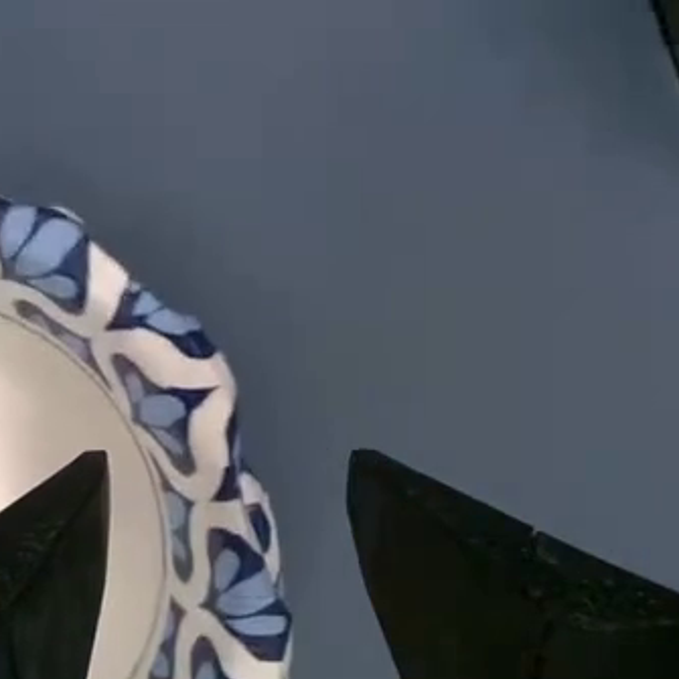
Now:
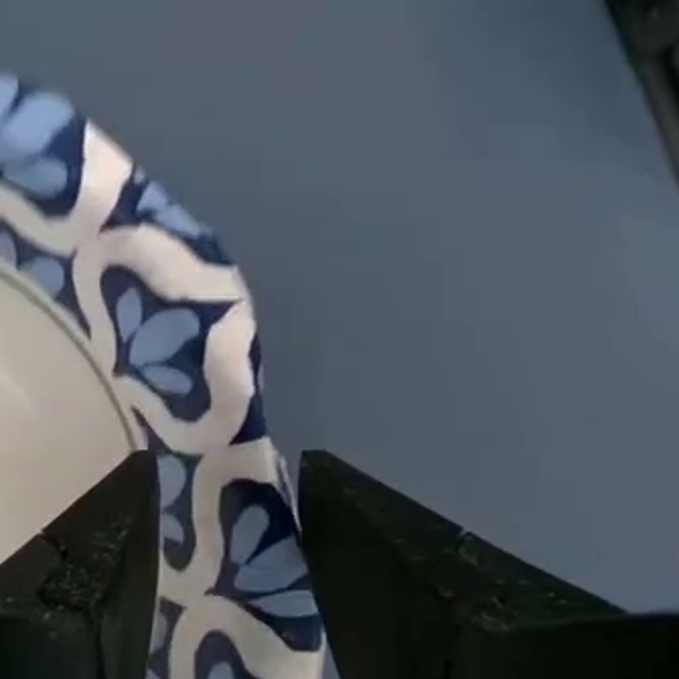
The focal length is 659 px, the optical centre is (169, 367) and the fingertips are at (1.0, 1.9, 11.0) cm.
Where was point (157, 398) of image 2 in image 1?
[162, 450]
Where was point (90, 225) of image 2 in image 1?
[98, 323]
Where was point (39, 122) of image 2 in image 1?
[54, 243]
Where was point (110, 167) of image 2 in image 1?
[111, 278]
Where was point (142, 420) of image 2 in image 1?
[155, 460]
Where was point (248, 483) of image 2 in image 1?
[224, 532]
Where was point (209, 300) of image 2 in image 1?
[193, 388]
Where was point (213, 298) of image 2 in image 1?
[196, 386]
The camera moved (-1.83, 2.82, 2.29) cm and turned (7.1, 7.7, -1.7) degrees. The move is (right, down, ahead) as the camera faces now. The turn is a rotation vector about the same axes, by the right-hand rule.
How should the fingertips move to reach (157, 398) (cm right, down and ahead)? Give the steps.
Match in image 1: (162, 450)
Lens distortion: small
Without the rotation = (162, 450) rotated by (-7.1, -7.7, 1.7) degrees = (68, 535)
Disparity in y = 535 − 398 = 137 px
Pixels from centre = 535 − 367 = 168 px
Depth = (focal length × move down − pixels from centre × move ahead) ÷ disparity = (659 × 2.82 − 168 × 2.29) ÷ 137 = (1858.38 − 384.72) ÷ 137 = 1473.66 ÷ 137 = 10.8 cm
Right of the camera = (x − centre x) × depth ÷ focal length = (157 − 169) × 10.8 ÷ 659 = -0.2 cm
Down from the camera = (y − centre y) × depth ÷ focal length = (398 − 367) × 10.8 ÷ 659 = 0.5 cm
From the fingertips = (right, down, depth) − fingertips = (-0.2, 0.5, 10.8) − (1.0, 1.9, 11.0) = (-1.2, -1.4, -0.2) cm
Between the fingers? maybe
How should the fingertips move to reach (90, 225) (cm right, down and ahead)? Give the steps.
Match in image 1: (98, 323)
Lens distortion: small
Without the rotation = (98, 323) rotated by (-7.1, -7.7, 1.7) degrees = (7, 401)
Disparity in y = 401 − 225 = 176 px
Pixels from centre = 401 − 367 = 34 px
Depth = (focal length × move down − pixels from centre × move ahead) ÷ disparity = (659 × 2.82 − 34 × 2.29) ÷ 176 = (1858.38 − 77.86) ÷ 176 = 1780.52 ÷ 176 = 10.1 cm
Right of the camera = (x − centre x) × depth ÷ focal length = (90 − 169) × 10.1 ÷ 659 = -1.2 cm
Down from the camera = (y − centre y) × depth ÷ focal length = (225 − 367) × 10.1 ÷ 659 = -2.2 cm
From the fingertips = (right, down, depth) − fingertips = (-1.2, -2.2, 10.1) − (1.0, 1.9, 11.0) = (-2.2, -4.1, -0.9) cm
Between the fingers? no
